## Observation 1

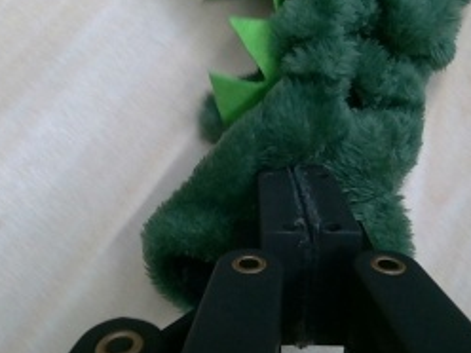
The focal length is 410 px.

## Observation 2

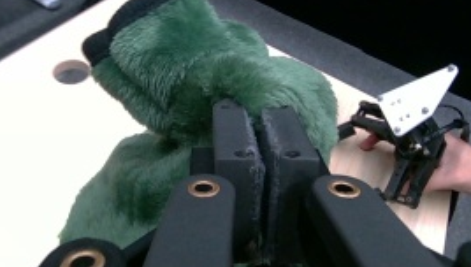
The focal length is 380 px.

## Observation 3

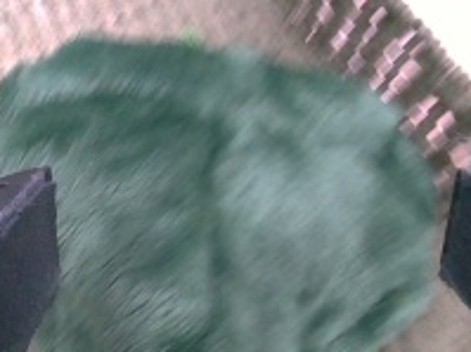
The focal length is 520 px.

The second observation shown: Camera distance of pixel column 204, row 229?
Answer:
~62 millimeters
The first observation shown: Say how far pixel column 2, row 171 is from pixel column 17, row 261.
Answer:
~23 millimeters
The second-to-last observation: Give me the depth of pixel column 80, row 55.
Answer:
~534 millimeters
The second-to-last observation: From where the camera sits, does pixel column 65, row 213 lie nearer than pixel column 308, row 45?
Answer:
Yes
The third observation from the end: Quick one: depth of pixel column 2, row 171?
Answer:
~107 millimeters
